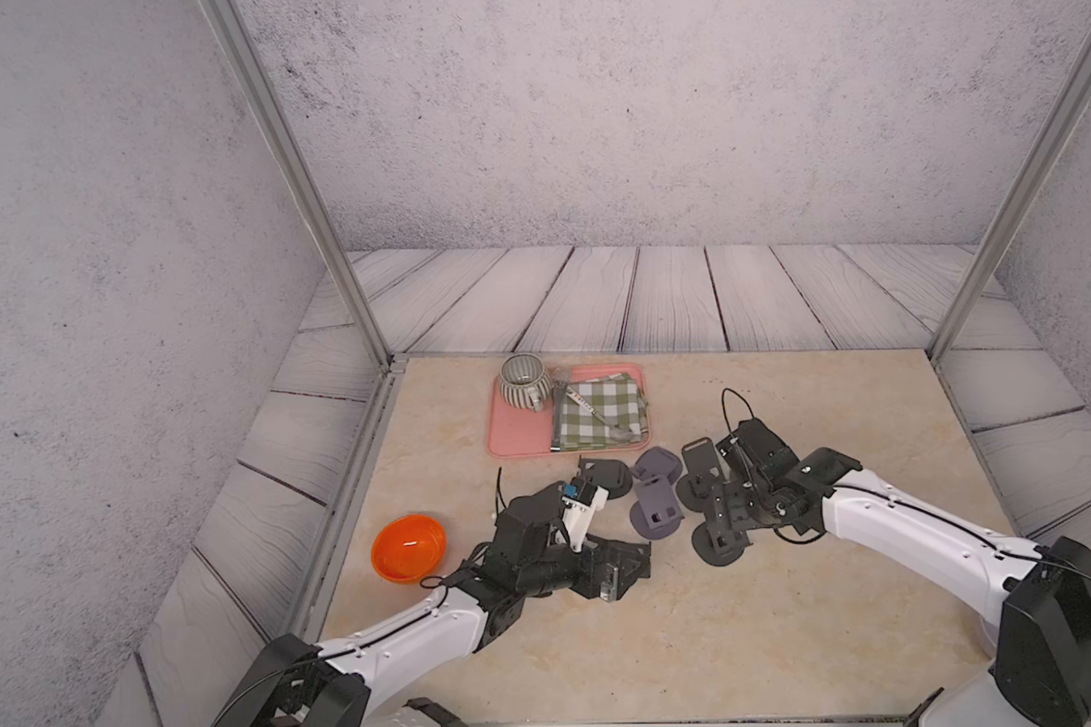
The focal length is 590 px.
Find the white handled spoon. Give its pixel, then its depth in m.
(624, 433), 1.078 m
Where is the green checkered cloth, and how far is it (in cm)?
(618, 399), 114.4 cm
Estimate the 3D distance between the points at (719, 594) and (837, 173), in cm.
71.5
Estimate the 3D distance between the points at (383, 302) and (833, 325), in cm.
92.2
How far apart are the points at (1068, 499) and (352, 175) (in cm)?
126.5
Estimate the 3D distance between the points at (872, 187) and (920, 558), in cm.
70.8
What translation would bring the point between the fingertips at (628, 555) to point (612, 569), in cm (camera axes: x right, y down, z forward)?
-2.1, -0.9, -10.0
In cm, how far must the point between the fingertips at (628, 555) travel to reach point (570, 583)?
11.5
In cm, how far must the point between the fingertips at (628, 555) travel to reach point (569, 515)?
12.3
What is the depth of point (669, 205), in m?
1.022
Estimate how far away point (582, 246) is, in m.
1.085
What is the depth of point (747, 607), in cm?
89.1
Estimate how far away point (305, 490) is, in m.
0.984
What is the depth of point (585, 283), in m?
1.139
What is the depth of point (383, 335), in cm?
123.7
